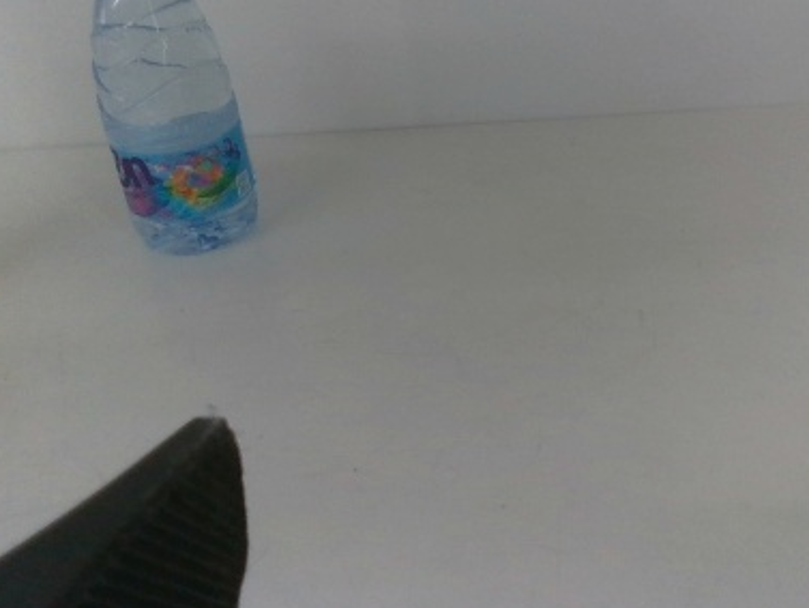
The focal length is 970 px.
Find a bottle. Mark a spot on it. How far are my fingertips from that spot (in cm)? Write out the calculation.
Where the fingertips would meet: pixel (533, 498), depth: about 11.9 cm
Bottle: pixel (166, 95), depth: about 47.7 cm
Forward = object depth - fingertip depth = 47.7 - 11.9 = 35.8 cm
Right of the fingertips: about -15.8 cm
Down from the fingertips: about -10.1 cm
Straight-line distance = sqrt(forward^2 + right^2 + down^2) = sqrt(35.8^2 + (-15.8)^2 + (-10.1)^2) = 40.4 cm
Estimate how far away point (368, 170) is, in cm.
59.7
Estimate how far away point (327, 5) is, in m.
0.607
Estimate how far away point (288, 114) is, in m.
0.645
